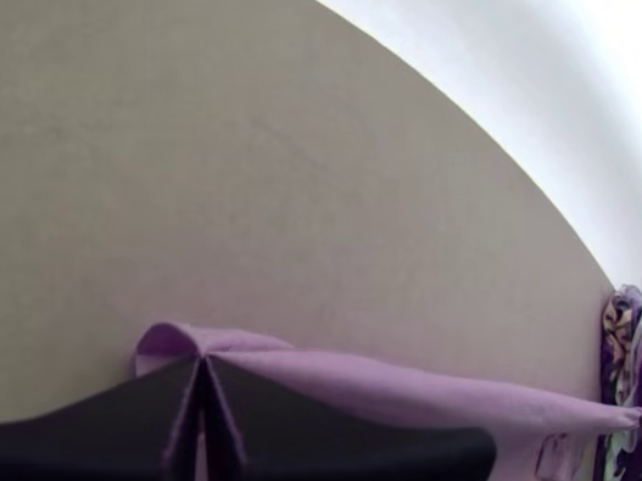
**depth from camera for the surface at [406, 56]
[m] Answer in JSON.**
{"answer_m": 0.415}

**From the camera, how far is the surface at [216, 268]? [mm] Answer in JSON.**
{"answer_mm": 200}

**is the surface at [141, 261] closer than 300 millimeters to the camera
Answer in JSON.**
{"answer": true}

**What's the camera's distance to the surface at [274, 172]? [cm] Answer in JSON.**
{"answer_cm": 23.2}

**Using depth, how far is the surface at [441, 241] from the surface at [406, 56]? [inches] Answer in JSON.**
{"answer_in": 8.6}

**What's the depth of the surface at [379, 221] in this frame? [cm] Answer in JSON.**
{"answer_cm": 27.3}

